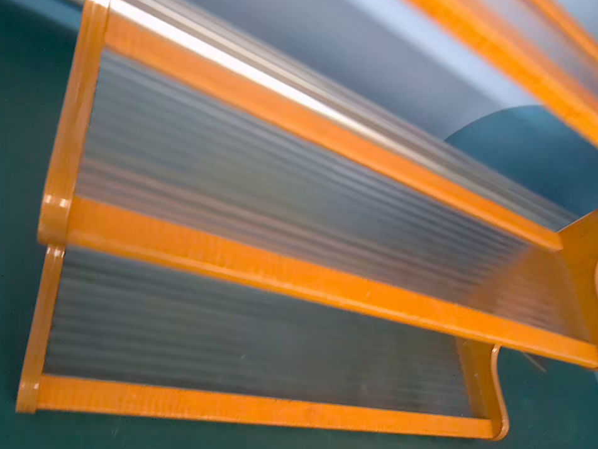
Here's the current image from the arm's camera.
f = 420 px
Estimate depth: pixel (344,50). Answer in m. 0.503 meters.
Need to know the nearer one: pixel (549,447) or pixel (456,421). Pixel (456,421).
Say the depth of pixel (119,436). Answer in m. 0.286 meters.
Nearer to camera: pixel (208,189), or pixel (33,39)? Pixel (208,189).
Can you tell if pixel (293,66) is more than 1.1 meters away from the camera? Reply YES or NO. NO.
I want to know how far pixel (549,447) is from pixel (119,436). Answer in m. 0.555 meters.
